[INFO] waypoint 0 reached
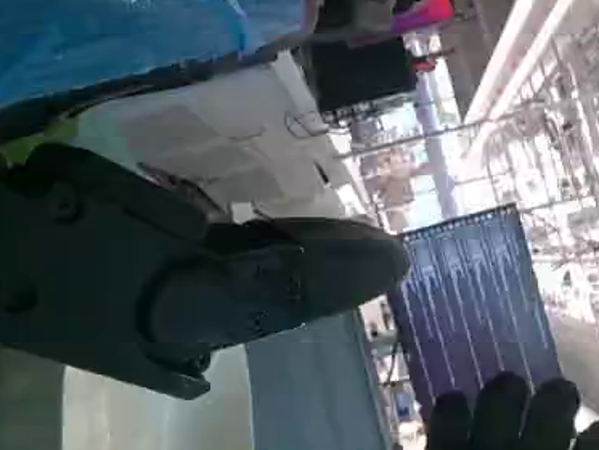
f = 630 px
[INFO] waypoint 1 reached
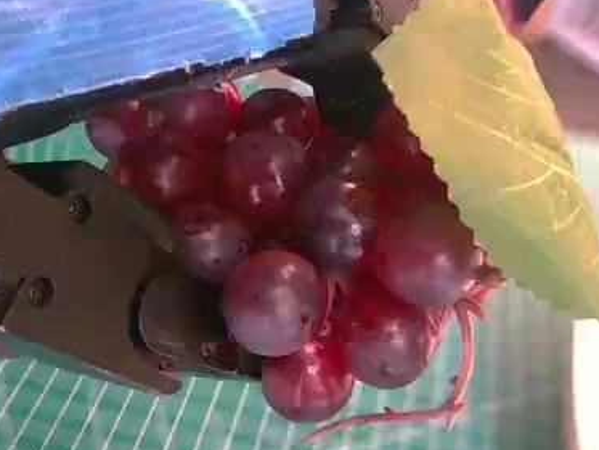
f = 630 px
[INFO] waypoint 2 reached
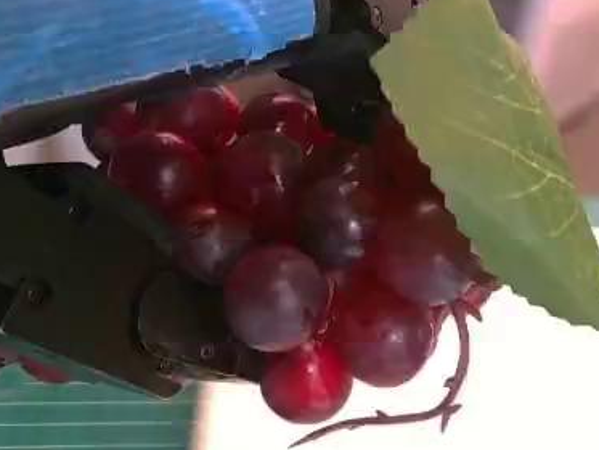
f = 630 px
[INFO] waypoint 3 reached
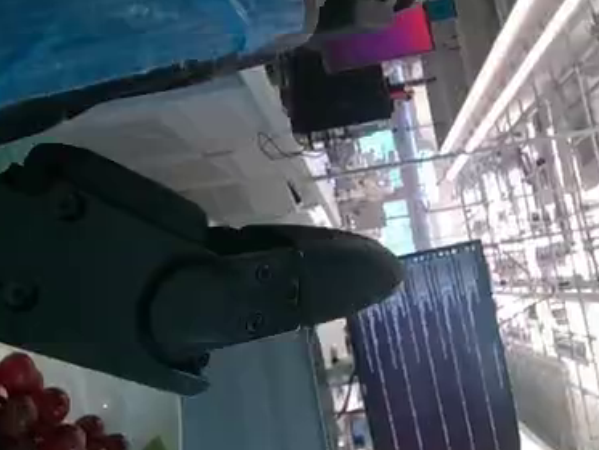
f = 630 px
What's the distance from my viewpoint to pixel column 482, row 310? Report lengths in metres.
1.58 m
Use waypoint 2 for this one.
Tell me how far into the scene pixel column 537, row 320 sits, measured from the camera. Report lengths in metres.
0.30 m
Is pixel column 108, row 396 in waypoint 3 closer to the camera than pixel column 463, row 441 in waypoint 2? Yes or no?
No
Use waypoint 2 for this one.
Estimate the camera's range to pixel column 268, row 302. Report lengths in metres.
0.09 m
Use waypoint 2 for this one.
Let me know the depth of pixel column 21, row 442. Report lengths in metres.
0.28 m
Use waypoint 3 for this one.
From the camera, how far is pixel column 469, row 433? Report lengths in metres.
1.59 m
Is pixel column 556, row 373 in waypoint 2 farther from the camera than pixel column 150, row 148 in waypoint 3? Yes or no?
No
